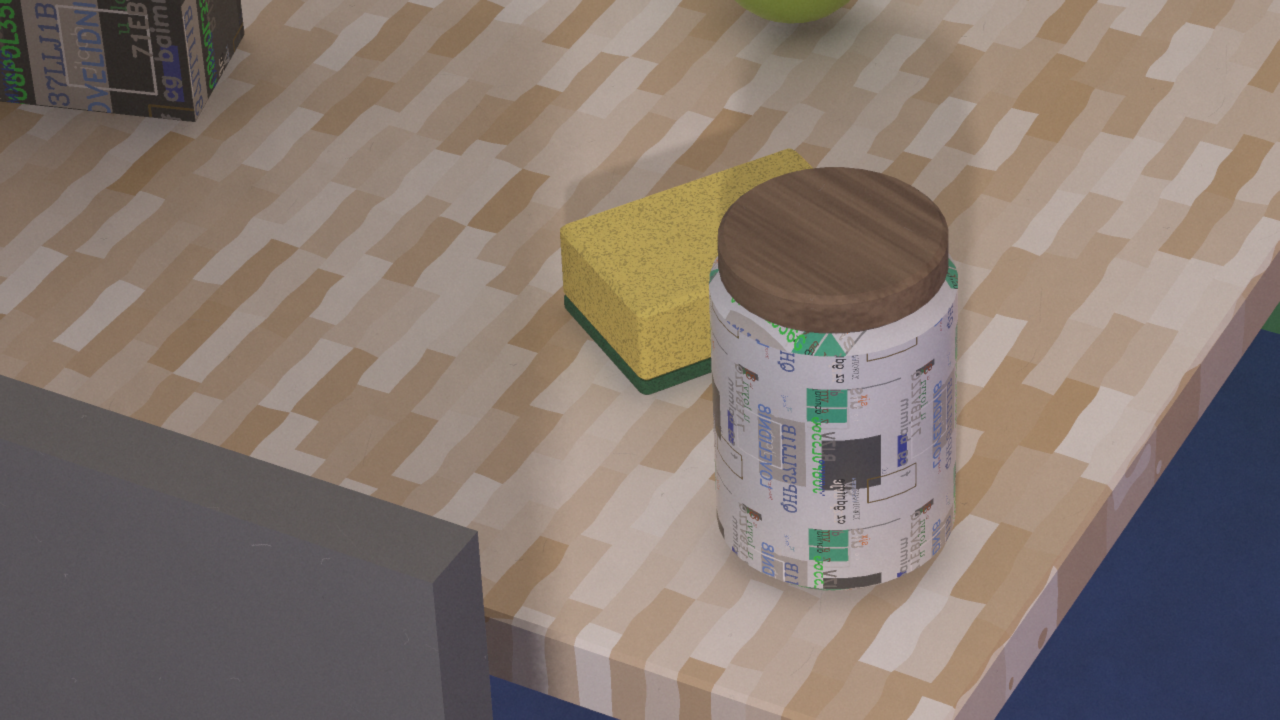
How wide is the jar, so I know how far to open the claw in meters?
0.08
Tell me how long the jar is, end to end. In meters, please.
0.14
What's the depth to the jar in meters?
1.29
